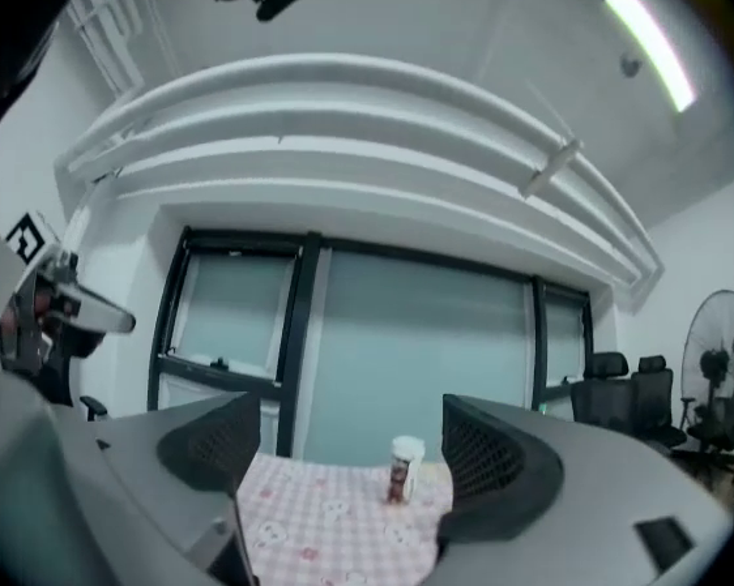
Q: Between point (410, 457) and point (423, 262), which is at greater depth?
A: point (423, 262)
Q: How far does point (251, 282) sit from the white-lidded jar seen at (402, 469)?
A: 1148 millimetres
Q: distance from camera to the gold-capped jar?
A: not visible
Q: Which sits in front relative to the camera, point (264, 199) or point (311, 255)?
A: point (264, 199)
